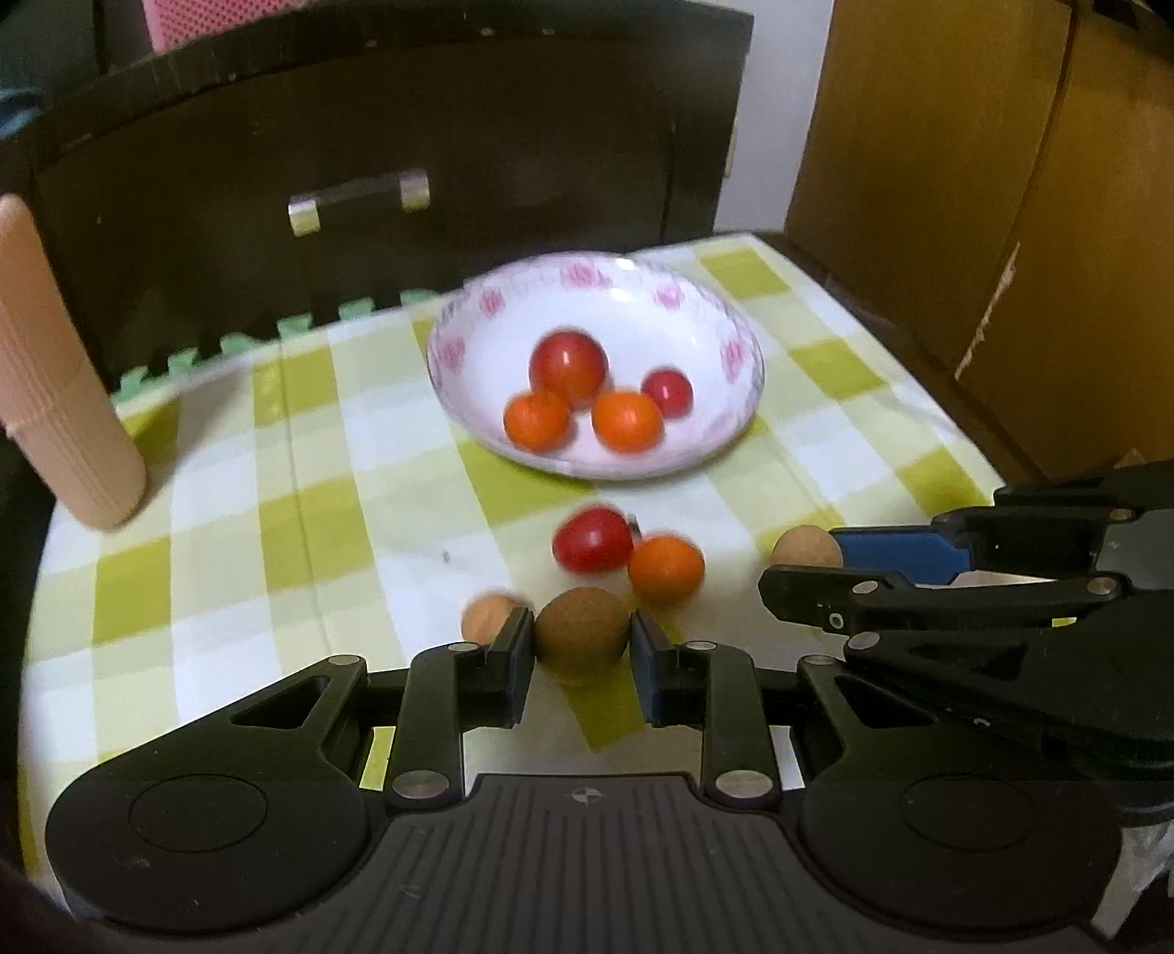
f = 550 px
So how far away from us is the big red fruit near (569, 362) in this picture? No need to be exact.
Answer: 27 cm
Any idea how wide the big red fruit near (569, 362) is? No need to be exact.
Answer: 4 cm
How far is the bowl from me, looking through this camera? No need to be exact.
Answer: 34 cm
